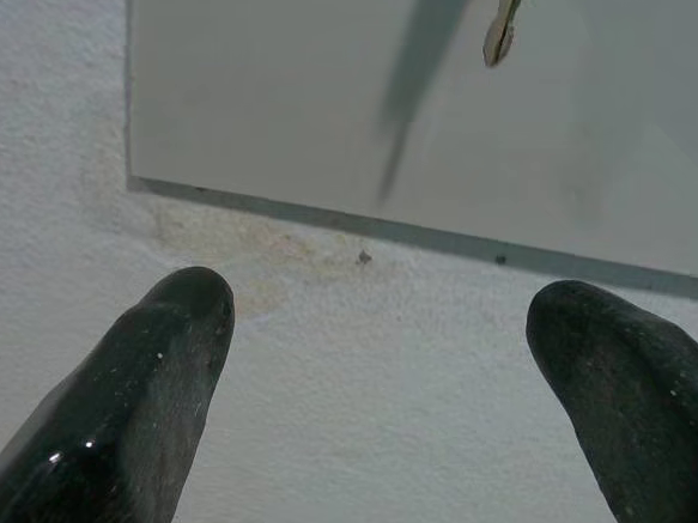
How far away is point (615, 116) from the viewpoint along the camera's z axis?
0.497 feet

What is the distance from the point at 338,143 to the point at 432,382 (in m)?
0.114

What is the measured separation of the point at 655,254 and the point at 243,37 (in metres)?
0.159

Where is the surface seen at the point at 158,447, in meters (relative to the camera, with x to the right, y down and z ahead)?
(-0.026, 0.026, 0.068)

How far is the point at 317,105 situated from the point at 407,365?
0.377 ft

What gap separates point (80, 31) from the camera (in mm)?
150

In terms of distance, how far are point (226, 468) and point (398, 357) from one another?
4.51 inches

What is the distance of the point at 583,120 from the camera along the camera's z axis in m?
0.152

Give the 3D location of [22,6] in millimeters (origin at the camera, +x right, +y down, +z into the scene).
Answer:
(-100, -78, 148)

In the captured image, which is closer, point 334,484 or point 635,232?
point 635,232

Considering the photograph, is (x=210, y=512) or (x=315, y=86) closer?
(x=315, y=86)

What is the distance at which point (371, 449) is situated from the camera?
23.9 cm

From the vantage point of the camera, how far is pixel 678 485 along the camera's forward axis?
6.2 cm

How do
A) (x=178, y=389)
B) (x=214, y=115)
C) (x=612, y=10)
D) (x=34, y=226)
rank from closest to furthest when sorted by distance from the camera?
1. (x=178, y=389)
2. (x=612, y=10)
3. (x=214, y=115)
4. (x=34, y=226)

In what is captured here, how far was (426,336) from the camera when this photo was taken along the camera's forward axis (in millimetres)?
202

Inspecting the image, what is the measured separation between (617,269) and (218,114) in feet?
0.499

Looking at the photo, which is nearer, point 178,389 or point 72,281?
point 178,389

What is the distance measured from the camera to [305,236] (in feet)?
0.595

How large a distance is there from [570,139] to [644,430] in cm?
11.2

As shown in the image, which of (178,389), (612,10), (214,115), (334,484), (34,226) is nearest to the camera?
(178,389)

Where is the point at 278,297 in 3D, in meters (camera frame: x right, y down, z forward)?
(-0.028, 0.014, 0.196)

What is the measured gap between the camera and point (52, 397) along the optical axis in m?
0.064

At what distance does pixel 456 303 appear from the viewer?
0.632 feet
